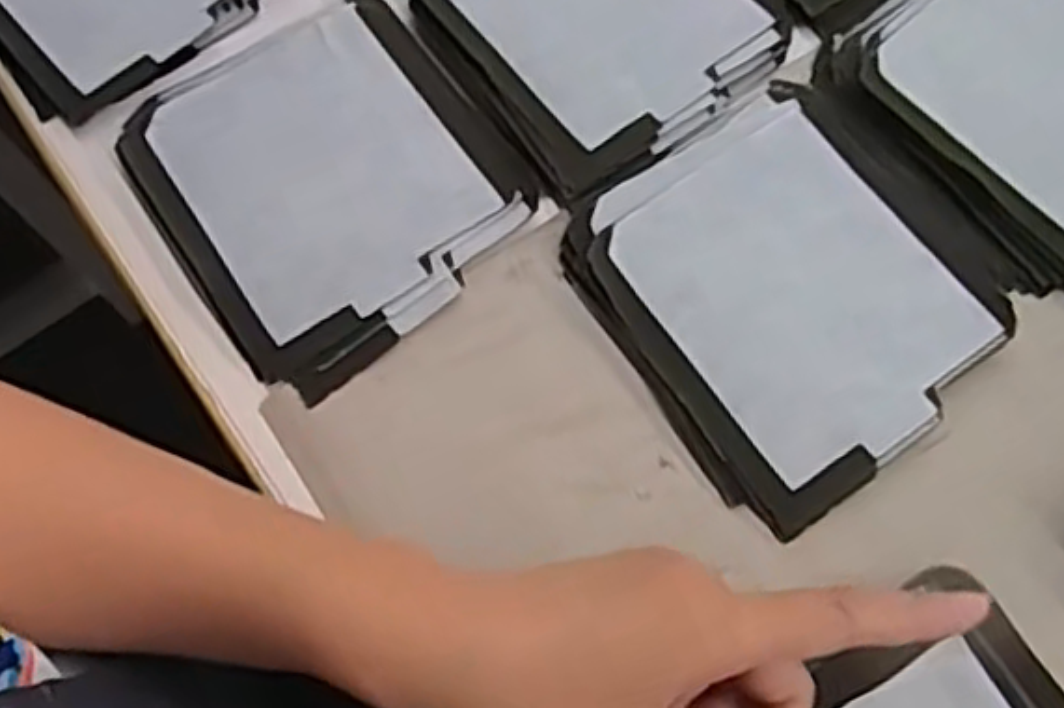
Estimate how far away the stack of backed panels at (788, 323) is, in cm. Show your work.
Opposite edges: (684, 150), (909, 450)
Physical size: about 15.0 cm
Size in pixels = sqrt((909 - 684)^2 + (450 - 150)^2) = 375 px
Focal length: about 1120 px
Depth = focal length * physical size / size in pixels = 1120 * 15.0 / 375 = 44.8 cm
